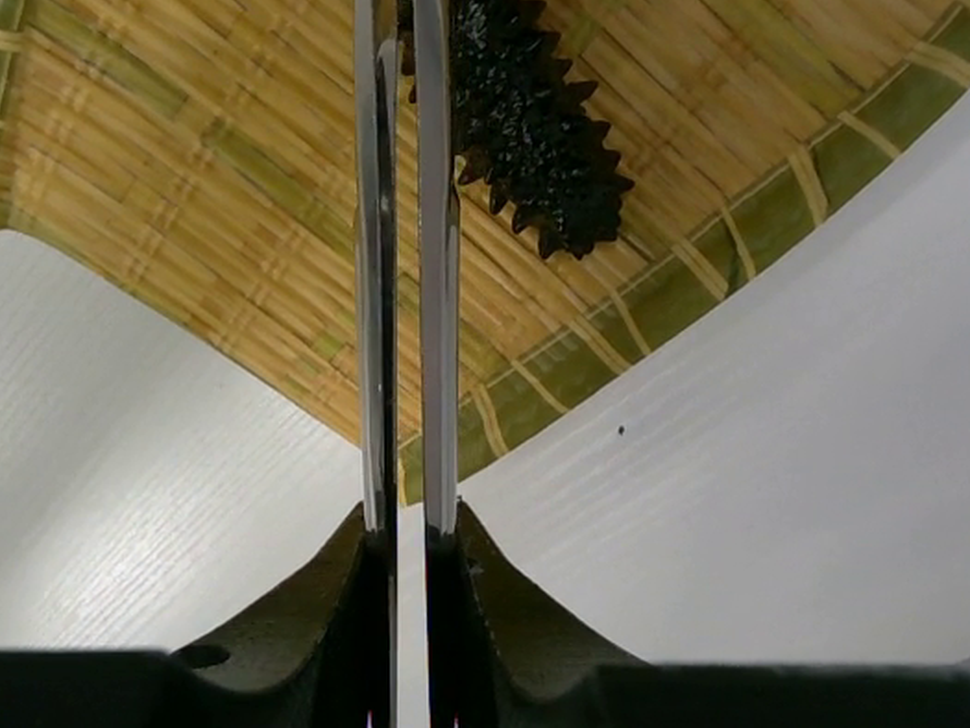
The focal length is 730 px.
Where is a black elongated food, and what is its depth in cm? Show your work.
Location: (525, 135)
Opposite edges: (455, 137), (596, 84)
Span in the image = √((596 - 455)² + (137 - 84)²) = 151 px
Actual span ≈ 3.1 cm
Distance = focal length · actual span / span in the image = 730 · 3.1 / 151 = 15.0 cm
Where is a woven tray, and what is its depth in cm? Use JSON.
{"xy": [159, 117], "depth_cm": 15.3}
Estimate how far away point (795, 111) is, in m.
0.143
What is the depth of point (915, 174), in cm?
17.0
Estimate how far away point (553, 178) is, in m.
0.141
